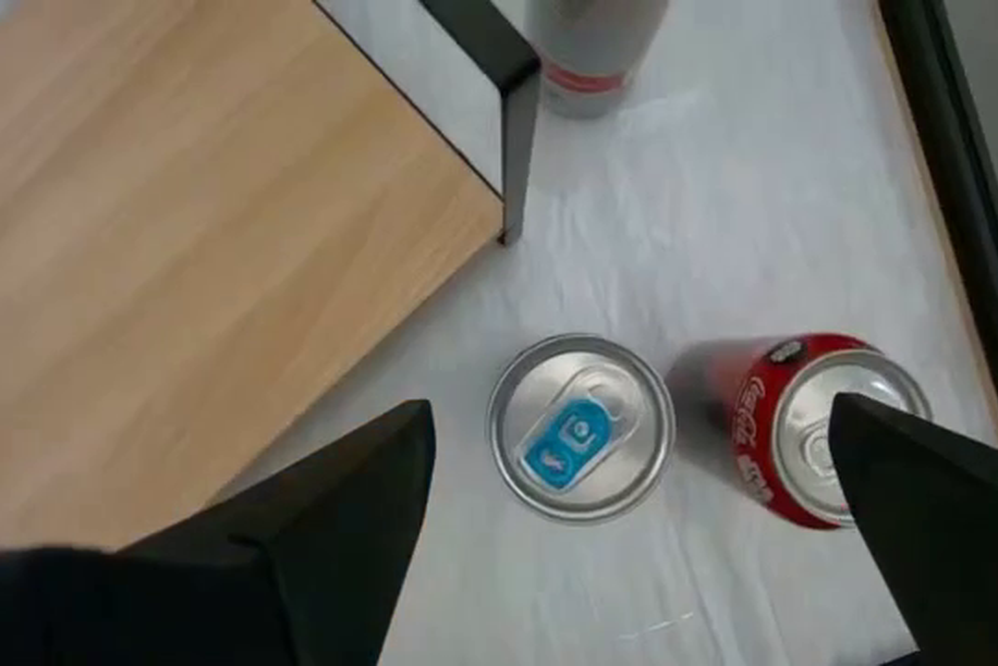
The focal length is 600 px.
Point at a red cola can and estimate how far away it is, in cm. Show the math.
Position in the image: (766, 382)
Endpoints: (742, 475), (842, 335)
Size in pixels = sqrt((842 - 742)^2 + (475 - 335)^2) = 172 px
Physical size ≈ 5.5 cm
Depth = focal length * physical size / size in pixels = 600 * 5.5 / 172 = 19.2 cm
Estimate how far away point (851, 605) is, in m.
0.305
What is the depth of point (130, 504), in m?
0.224
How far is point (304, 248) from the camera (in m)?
0.235
